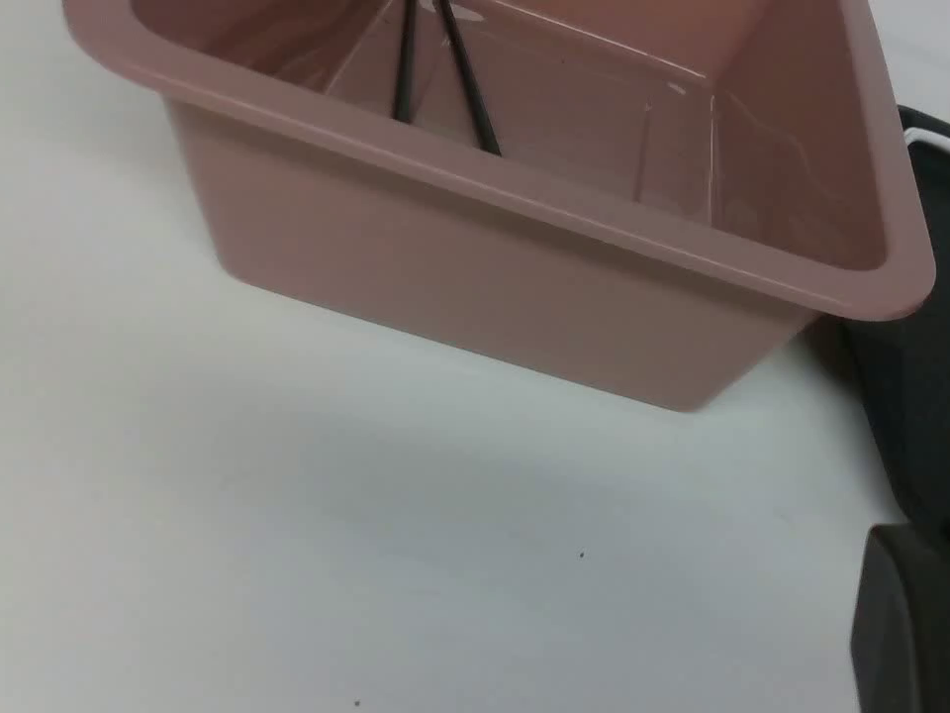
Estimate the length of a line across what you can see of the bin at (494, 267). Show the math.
Actual size ≈ 20.1 cm
Opposite edges: (200, 205), (919, 205)
Size in pixels = 919 − 200 = 719 px
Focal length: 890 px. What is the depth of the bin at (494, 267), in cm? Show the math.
Depth = focal length × actual size ÷ size in pixels = 890 × 20.1 ÷ 719 = 24.9 cm
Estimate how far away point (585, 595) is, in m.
0.239
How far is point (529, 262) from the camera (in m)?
0.236
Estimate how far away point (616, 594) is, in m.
0.241
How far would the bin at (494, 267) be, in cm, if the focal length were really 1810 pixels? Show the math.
Depth = focal length × actual size ÷ size in pixels = 1810 × 20.1 ÷ 719 = 50.6 cm
